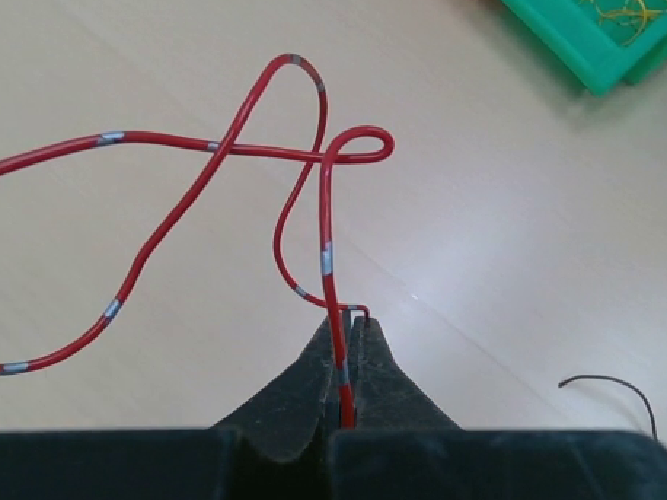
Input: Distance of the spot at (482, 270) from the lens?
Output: Looks like 0.326 m.
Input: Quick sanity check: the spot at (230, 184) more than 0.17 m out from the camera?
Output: yes
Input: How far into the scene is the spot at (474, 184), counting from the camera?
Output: Maybe 0.350 m.
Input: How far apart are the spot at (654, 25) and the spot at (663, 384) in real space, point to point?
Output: Around 0.211 m.
